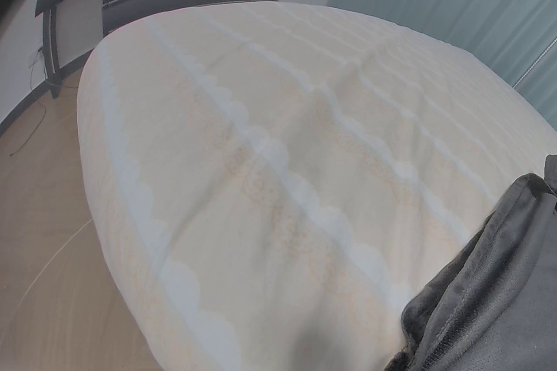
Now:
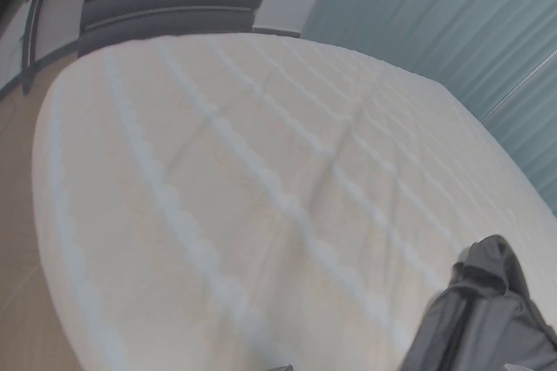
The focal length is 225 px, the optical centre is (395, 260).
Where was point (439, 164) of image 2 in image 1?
[469, 98]
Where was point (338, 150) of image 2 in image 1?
[365, 66]
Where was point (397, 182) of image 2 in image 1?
[426, 97]
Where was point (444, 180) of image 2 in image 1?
[475, 109]
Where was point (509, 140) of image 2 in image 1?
[543, 106]
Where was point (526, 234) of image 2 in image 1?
out of view
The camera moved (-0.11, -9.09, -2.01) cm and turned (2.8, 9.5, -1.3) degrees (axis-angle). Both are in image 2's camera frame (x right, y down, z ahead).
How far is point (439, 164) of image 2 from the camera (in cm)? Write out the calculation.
Same point in image 1: (469, 98)
Lens distortion: too large to triangulate
Depth by eye: about 37.6 cm
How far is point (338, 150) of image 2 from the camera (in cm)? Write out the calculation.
Same point in image 1: (365, 66)
Lens distortion: too large to triangulate
Depth by eye: about 22.9 cm
